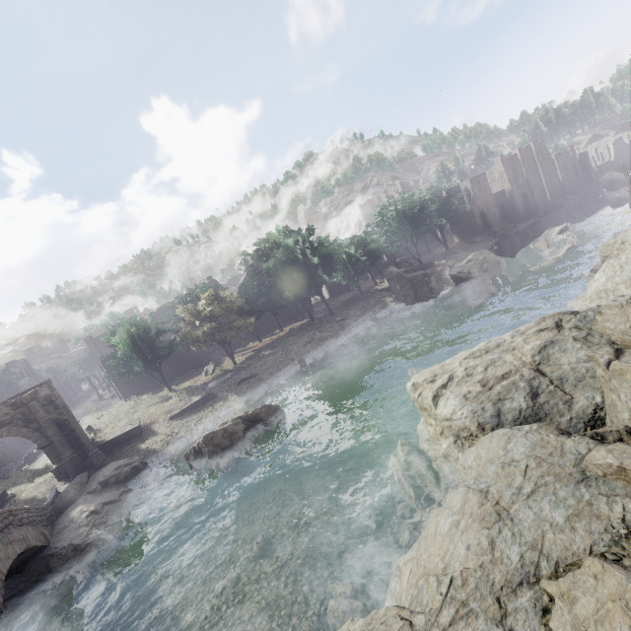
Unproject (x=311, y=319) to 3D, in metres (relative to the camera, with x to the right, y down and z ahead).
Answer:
(-0.58, 0.58, 40.97)

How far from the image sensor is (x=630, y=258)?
47.0 feet

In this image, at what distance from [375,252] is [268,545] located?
134 ft

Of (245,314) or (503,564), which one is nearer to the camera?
(503,564)

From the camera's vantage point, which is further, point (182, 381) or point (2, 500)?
point (182, 381)

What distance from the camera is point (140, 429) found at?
24.2 metres

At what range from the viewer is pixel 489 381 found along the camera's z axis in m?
10.4

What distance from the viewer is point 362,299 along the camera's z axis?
144 feet

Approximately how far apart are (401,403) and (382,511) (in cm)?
672

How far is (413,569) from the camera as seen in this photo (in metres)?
6.85

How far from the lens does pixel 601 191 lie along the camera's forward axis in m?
61.0

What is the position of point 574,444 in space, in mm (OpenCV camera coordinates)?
(5813, 2890, 7086)

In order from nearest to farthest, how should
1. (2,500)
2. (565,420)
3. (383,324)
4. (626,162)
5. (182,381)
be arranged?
(565,420)
(2,500)
(383,324)
(182,381)
(626,162)

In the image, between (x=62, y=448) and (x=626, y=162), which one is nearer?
(x=62, y=448)

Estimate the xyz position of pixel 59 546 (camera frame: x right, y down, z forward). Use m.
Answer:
(-10.87, 9.82, 13.40)

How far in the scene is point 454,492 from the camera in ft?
27.6

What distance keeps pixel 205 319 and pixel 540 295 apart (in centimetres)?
2906

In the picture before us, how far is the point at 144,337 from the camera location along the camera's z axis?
103 ft

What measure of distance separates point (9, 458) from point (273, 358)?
99.3 feet

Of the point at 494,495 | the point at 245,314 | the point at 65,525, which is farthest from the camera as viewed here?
the point at 245,314

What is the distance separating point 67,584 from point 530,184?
79.1m

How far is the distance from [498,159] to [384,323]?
47575 mm

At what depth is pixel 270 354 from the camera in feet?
108
